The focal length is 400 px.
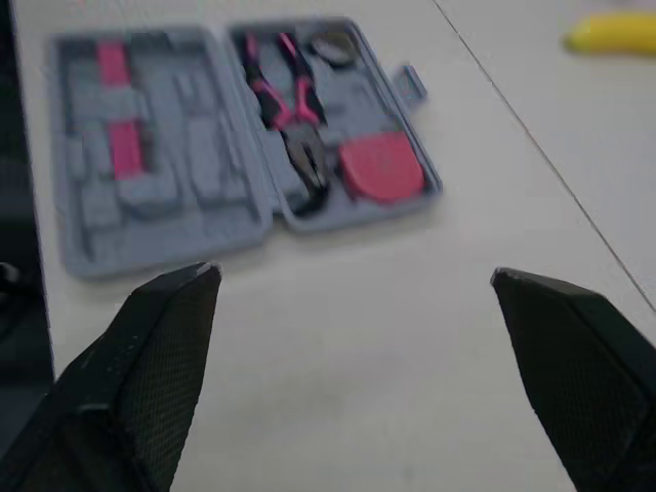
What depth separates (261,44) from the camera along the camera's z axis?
34.1cm

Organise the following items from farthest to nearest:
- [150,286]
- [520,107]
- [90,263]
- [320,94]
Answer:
[520,107] > [320,94] > [90,263] > [150,286]

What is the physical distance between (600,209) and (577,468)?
33.8 cm

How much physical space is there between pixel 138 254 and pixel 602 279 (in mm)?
332

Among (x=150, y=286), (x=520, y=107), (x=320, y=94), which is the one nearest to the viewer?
(x=150, y=286)

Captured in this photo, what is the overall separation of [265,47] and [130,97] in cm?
12.6

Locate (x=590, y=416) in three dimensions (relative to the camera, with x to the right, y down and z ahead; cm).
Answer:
(4.5, 2.8, 6.7)

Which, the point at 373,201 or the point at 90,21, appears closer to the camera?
the point at 373,201

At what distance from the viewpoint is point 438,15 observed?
16.46 inches

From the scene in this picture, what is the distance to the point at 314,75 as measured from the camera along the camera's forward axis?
1.056ft

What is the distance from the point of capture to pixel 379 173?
282mm

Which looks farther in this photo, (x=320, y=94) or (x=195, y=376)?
(x=320, y=94)

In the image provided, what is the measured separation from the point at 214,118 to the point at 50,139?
112mm

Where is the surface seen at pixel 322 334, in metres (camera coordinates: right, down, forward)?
(-0.004, 0.052, 0.251)

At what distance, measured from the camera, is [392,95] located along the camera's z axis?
12.73 inches

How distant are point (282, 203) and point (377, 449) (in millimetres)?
158

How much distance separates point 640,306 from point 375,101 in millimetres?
261

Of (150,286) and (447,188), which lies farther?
(447,188)

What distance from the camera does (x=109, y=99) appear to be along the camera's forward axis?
0.273 meters

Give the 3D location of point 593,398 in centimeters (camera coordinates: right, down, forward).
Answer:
(4.5, 2.5, 6.6)

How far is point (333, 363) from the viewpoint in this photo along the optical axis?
245 mm

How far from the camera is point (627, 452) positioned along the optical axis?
0.060 meters

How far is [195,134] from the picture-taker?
0.274 metres
